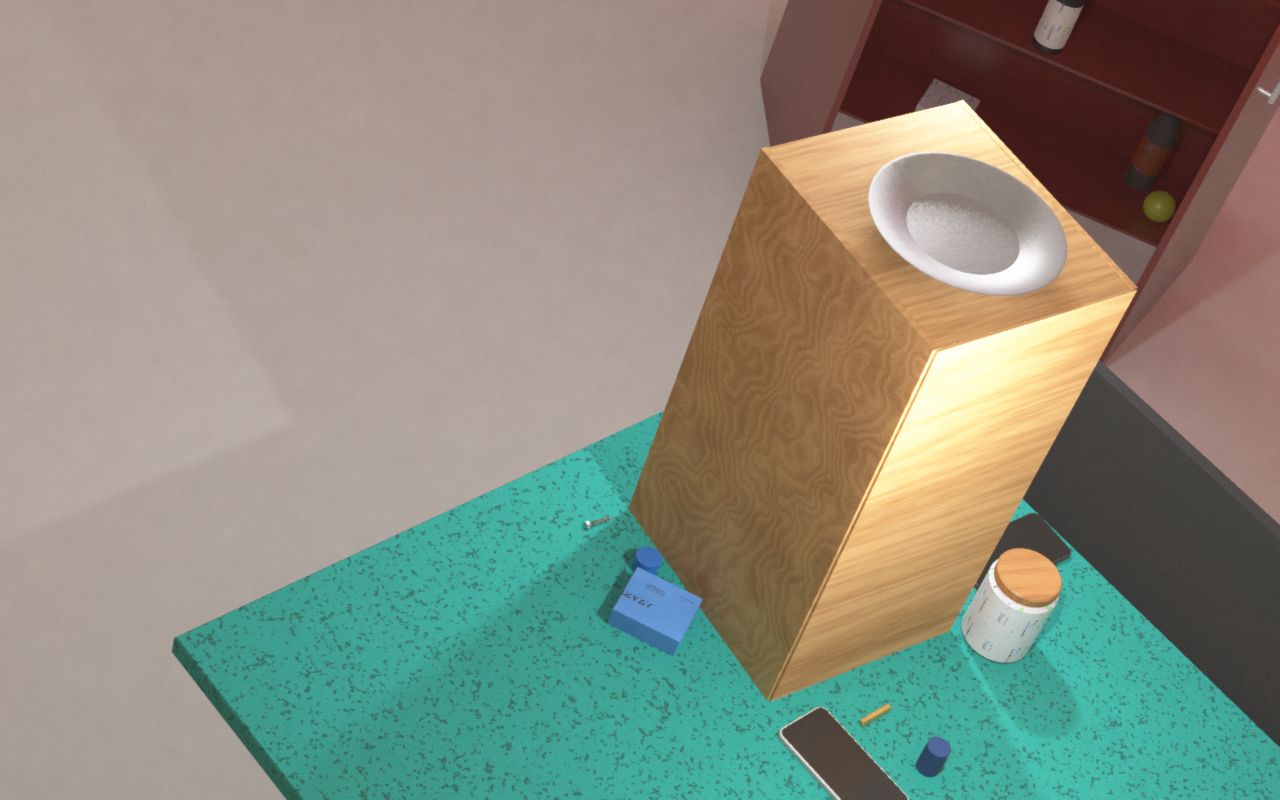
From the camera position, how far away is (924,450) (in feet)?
7.956

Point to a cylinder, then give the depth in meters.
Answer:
(647, 560), 2.758 meters

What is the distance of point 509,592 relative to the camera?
8.871ft

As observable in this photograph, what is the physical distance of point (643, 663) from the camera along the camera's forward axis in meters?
2.681

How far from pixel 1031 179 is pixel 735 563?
21.67 inches

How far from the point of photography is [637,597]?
270.8 centimetres

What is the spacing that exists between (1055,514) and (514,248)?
49.96 inches

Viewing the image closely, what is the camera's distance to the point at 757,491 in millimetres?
2596

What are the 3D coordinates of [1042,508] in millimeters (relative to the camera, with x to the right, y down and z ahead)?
(549, 148, 3183)

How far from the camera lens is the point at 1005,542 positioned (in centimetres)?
294.6

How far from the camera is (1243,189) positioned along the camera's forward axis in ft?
15.516

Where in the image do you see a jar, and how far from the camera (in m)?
(1012,605), 2.741 m

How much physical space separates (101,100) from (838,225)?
2075mm

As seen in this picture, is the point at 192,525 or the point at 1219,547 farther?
the point at 192,525

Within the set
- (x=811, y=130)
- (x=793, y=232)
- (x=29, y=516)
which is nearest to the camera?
(x=793, y=232)

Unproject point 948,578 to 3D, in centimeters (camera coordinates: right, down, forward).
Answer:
(35.8, 20.7, 270.9)

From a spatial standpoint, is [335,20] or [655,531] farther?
[335,20]

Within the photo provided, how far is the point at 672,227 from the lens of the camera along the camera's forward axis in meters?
4.215

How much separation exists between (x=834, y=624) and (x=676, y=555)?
23.9 centimetres
